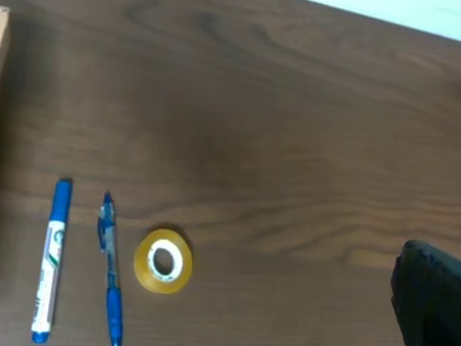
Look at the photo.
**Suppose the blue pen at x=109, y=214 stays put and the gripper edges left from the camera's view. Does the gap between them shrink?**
Yes.

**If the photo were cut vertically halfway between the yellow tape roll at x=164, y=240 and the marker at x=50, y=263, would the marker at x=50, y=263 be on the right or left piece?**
Left.

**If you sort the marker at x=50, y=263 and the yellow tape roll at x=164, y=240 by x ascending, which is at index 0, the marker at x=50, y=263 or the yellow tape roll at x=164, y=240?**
The marker.

